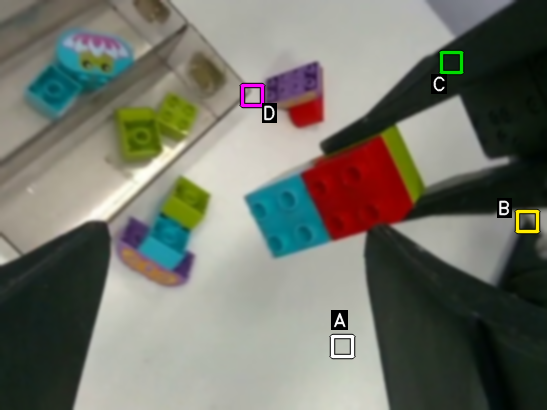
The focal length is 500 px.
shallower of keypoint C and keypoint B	Keypoint C.
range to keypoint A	0.491 metres.
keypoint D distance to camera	0.508 metres.
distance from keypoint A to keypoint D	0.262 metres.
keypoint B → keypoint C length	0.544 metres.
